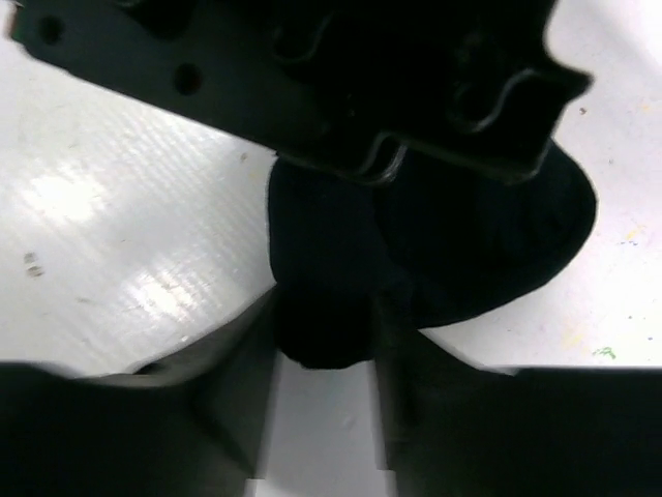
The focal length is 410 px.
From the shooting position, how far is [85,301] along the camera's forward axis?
14.5 cm

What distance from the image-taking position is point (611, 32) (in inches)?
6.79

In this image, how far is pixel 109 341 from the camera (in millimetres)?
145

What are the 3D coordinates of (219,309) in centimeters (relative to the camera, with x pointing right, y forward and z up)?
(-4.4, 15.0, -2.3)

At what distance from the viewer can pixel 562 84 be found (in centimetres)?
4.3

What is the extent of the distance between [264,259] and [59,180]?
0.257 ft

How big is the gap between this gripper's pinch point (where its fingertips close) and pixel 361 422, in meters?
0.052

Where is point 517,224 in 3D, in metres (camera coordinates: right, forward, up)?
(0.066, 0.150, 0.008)

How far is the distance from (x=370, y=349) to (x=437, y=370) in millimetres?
66

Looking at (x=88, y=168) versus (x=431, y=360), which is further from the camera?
(x=88, y=168)

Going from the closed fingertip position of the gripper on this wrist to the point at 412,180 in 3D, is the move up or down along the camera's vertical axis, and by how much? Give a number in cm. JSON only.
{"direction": "up", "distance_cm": 4.3}

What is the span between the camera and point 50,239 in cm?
14.4

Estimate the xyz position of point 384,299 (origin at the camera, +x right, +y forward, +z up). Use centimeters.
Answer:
(1.4, 12.7, -1.7)

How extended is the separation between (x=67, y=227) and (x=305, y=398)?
0.107m

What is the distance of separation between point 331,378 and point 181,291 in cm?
6.5

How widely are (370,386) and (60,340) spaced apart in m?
0.114

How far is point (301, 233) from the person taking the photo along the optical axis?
0.439ft

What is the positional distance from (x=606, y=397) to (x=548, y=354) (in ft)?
0.500

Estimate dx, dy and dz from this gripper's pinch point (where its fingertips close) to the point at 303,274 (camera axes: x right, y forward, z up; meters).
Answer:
(-0.007, -0.015, 0.009)

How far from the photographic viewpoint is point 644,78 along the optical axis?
17.4 cm

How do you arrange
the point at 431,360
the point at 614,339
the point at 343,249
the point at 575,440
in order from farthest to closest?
the point at 614,339 > the point at 343,249 > the point at 431,360 > the point at 575,440

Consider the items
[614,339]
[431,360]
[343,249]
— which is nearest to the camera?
[431,360]

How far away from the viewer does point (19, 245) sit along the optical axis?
14.2 centimetres

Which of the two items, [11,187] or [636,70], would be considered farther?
[636,70]

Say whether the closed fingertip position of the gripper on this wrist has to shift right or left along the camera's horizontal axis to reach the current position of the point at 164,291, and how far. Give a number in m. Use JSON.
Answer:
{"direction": "left", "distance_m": 0.058}

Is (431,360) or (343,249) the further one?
(343,249)

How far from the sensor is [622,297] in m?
0.171
